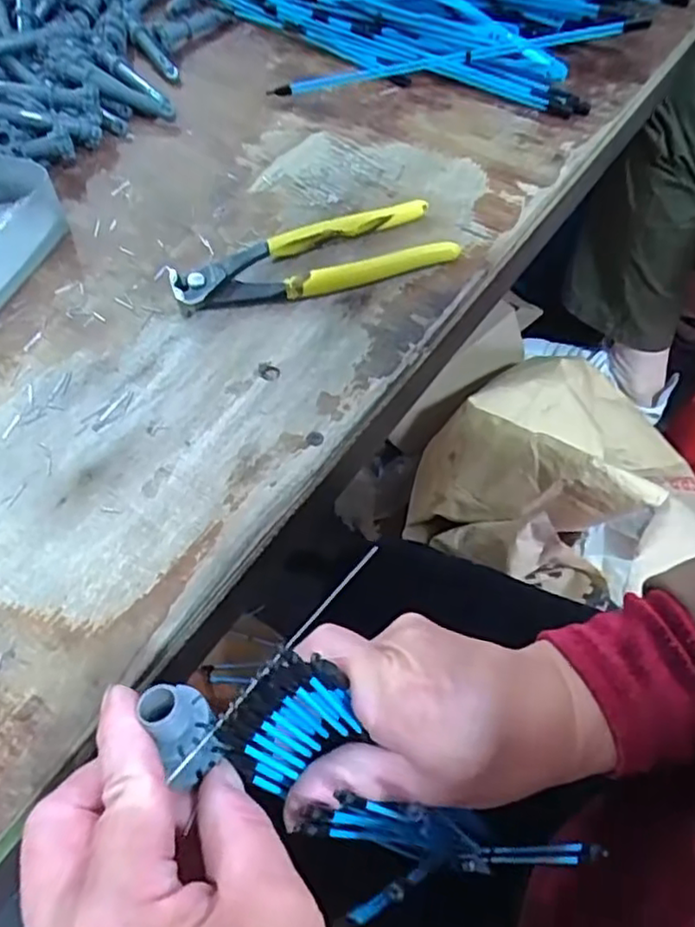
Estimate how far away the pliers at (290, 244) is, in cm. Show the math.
Edge pixels: (184, 307), (452, 242)
Physical span across the line of sight ≈ 16.0 cm
Span in the image = √((452 - 184)² + (307 - 242)²) = 276 px
Focal length ≈ 670 px
Depth = focal length · physical span / span in the image = 670 · 16.0 / 276 = 38.8 cm
